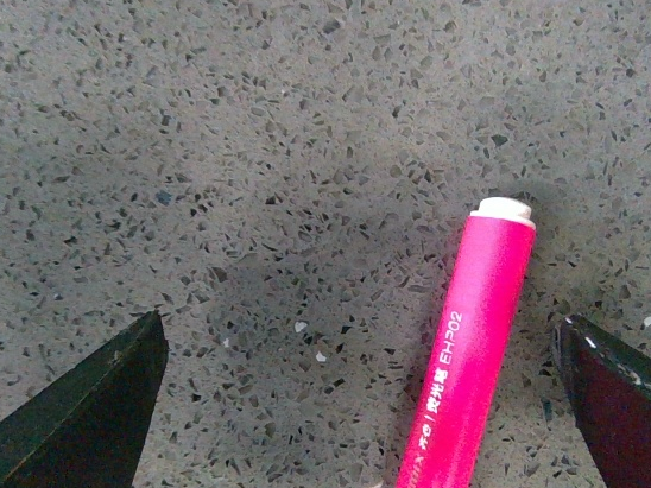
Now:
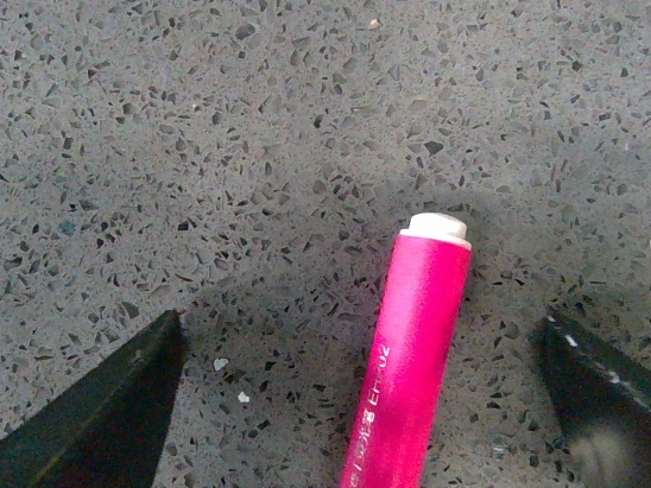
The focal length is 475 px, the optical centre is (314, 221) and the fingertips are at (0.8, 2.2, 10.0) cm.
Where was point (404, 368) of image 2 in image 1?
[476, 331]
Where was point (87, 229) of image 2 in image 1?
[181, 200]
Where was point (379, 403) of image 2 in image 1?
[451, 362]
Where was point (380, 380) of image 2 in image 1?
[453, 342]
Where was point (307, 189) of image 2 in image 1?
[384, 172]
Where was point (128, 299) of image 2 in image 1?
[218, 265]
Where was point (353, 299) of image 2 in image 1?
[423, 273]
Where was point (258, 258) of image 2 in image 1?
[338, 232]
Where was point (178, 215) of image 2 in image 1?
[266, 190]
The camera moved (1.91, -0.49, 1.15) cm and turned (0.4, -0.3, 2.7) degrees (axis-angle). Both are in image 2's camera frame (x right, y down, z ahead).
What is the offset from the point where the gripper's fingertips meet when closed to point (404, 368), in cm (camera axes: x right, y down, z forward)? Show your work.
Match in image 1: (476, 331)
Lens distortion: small
Corrected for the turn = (476, 331) rotated by (-0.4, 0.3, -2.7) degrees = (484, 327)
Disparity in x = 484 - 404 = 80 px
Pixels from centre = 484 - 314 = 170 px
Depth = (focal length * move right - pixels from centre * move ahead) / disparity = (475 * 1.91 - 170 * 1.15) / 80 = (907.25 - 195.5) / 80 = 711.75 / 80 = 8.9 cm
Right of the camera = (x - centre x) * depth / focal length = (404 - 314) * 8.9 / 475 = 1.7 cm
Down from the camera = (y - centre y) * depth / focal length = (368 - 221) * 8.9 / 475 = 2.8 cm
Offset = (right, down, depth) - fingertips = (1.7, 2.8, 8.9) - (0.8, 2.2, 10.0) = (0.9, 0.6, -1.1) cm
If I closed now, would that point be between the fingertips? yes
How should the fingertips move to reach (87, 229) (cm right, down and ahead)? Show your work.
Match in image 1: (181, 200)
Lens distortion: small
Corrected for the turn = (181, 200) rotated by (-0.4, 0.3, -2.7) degrees = (183, 210)
Disparity in x = 183 - 87 = 96 px
Pixels from centre = 183 - 314 = -131 px
Depth = (focal length * move right - pixels from centre * move ahead) / disparity = (475 * 1.91 - (-131) * 1.15) / 96 = (907.25 - (-150.65)) / 96 = 1057.9 / 96 = 11.0 cm
Right of the camera = (x - centre x) * depth / focal length = (87 - 314) * 11.0 / 475 = -5.3 cm
Down from the camera = (y - centre y) * depth / focal length = (229 - 221) * 11.0 / 475 = 0.2 cm
Offset = (right, down, depth) - fingertips = (-5.3, 0.2, 11.0) - (0.8, 2.2, 10.0) = (-6.1, -2.0, 1.0) cm
If I closed now, would that point be between the fingertips? no
